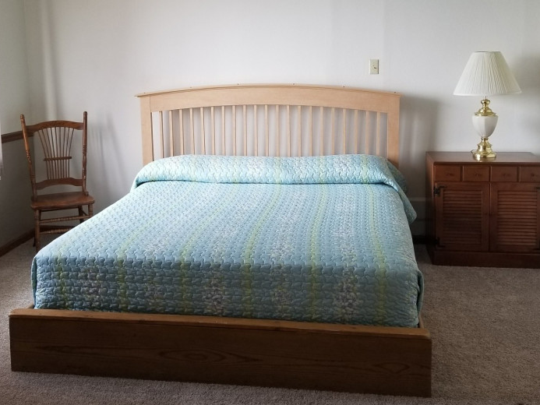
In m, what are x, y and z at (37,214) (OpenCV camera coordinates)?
(-1.41, 0.07, 4.11)

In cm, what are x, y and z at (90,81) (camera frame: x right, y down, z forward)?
(-118, -80, 444)

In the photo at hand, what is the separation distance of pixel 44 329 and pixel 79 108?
7.56 ft

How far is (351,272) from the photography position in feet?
7.78

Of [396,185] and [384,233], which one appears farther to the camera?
[396,185]

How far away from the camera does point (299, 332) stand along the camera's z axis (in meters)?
2.35

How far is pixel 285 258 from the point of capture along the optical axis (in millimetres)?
2449

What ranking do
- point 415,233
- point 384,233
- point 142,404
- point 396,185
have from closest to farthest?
1. point 142,404
2. point 384,233
3. point 396,185
4. point 415,233

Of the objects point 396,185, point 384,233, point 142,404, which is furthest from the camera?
point 396,185

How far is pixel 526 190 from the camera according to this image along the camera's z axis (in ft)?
12.4

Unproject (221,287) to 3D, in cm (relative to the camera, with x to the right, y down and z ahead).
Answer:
(-17, 31, 244)

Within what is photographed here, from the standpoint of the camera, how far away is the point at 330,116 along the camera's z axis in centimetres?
428

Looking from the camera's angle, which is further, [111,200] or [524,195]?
[111,200]

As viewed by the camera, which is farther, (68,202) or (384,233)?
(68,202)

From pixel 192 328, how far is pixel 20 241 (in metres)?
2.39

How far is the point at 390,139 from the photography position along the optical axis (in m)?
4.16

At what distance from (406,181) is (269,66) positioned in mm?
1122

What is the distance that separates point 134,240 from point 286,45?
6.69 feet

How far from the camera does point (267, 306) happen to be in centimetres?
242

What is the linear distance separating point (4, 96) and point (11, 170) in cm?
47

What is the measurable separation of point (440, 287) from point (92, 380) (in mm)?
1867

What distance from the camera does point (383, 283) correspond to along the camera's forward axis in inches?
92.8

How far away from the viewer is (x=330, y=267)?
7.83ft
